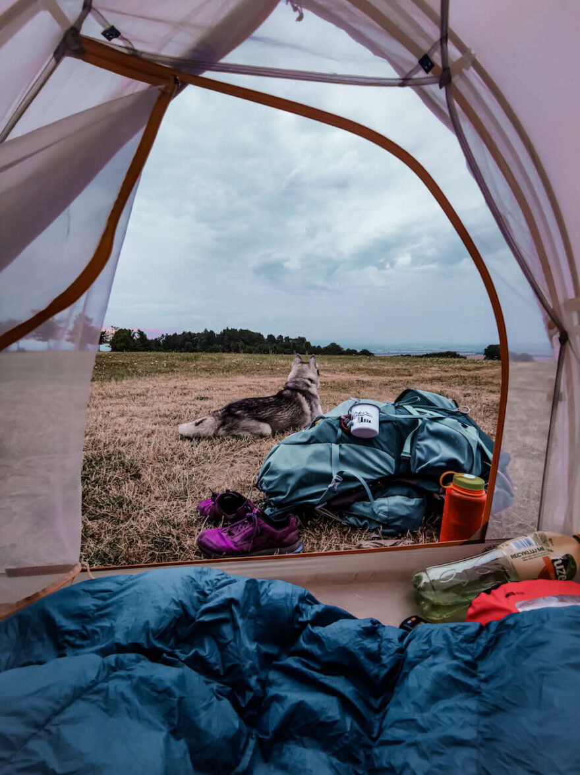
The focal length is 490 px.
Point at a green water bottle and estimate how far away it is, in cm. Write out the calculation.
Position in the image: (459, 584)
Edge pixels: (418, 603), (505, 563)
Size in pixels = √((505 - 418)² + (603 - 563)²) = 96 px
Real size ≈ 20.9 cm
Depth = focal length × real size / size in pixels = 490 × 20.9 / 96 = 106.7 cm
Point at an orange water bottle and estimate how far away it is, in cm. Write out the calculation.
Position in the image: (462, 506)
Edge pixels: (457, 540), (468, 474)
Size in pixels = √((468 - 457)² + (540 - 474)²) = 67 px
Real size ≈ 16.5 cm
Depth = focal length × real size / size in pixels = 490 × 16.5 / 67 = 120.7 cm
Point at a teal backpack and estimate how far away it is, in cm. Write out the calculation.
Position in the image: (376, 463)
Edge pixels: (260, 489), (488, 438)
Size in pixels = √((488 - 260)² + (489 - 438)²) = 234 px
Real size ≈ 66.2 cm
Depth = focal length × real size / size in pixels = 490 × 66.2 / 234 = 138.6 cm
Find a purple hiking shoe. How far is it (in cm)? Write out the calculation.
Position in the image: (251, 538)
Edge pixels: (198, 542), (298, 534)
Size in pixels = √((298 - 198)² + (542 - 534)²) = 100 px
Real size ≈ 24.8 cm
Depth = focal length × real size / size in pixels = 490 × 24.8 / 100 = 121.5 cm
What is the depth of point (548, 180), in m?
0.979
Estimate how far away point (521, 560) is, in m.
1.020
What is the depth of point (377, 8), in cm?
86.6
